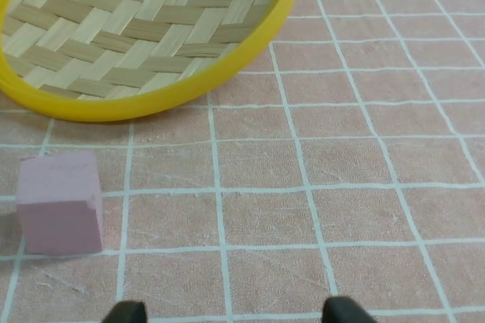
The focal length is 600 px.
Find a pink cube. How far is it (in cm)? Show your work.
Location: (60, 193)
Endpoints: (54, 155), (63, 255)
Span in the image = sqrt((63 - 54)^2 + (255 - 155)^2) = 100 px
Actual span ≈ 4.7 cm
Depth = focal length * actual span / span in the image = 600 * 4.7 / 100 = 28.2 cm
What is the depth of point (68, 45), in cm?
40.7
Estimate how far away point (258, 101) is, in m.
0.377
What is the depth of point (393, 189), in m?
0.318
